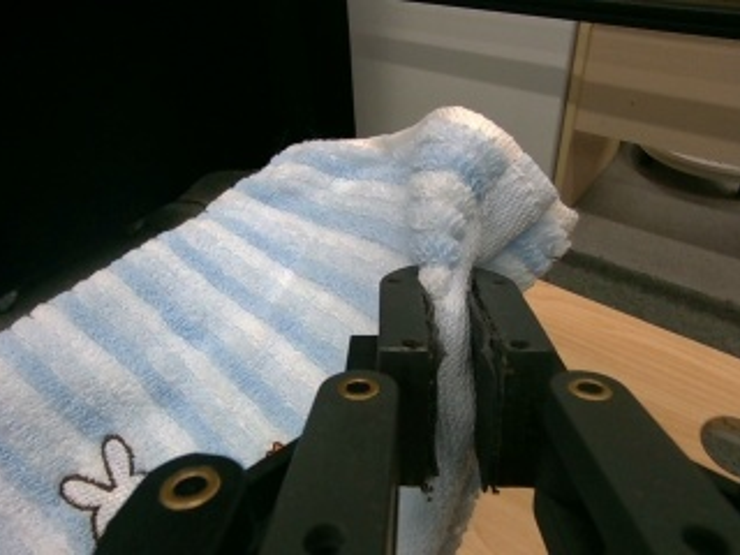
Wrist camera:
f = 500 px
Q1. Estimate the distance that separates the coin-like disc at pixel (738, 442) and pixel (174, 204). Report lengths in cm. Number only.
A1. 167.1

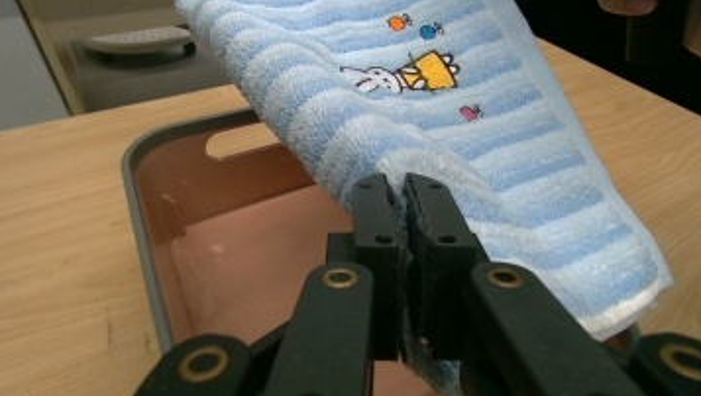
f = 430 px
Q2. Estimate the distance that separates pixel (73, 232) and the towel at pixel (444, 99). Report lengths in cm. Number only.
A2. 31.3

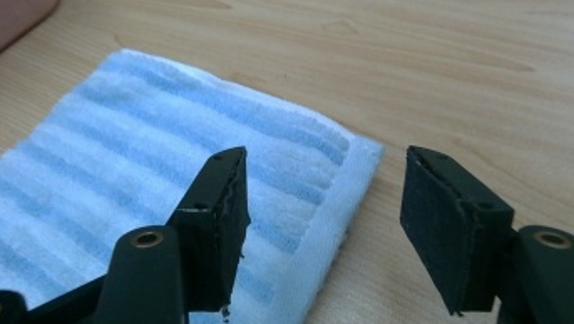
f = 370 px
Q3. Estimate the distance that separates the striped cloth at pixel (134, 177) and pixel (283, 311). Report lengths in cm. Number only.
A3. 8.0

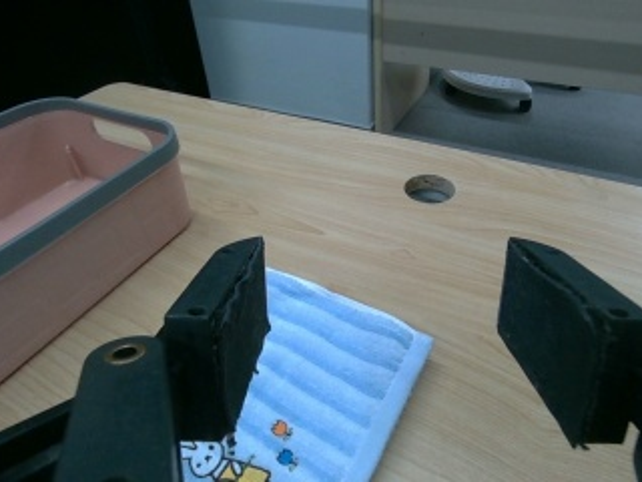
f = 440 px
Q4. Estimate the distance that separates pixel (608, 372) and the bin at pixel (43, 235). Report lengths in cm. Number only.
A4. 31.0

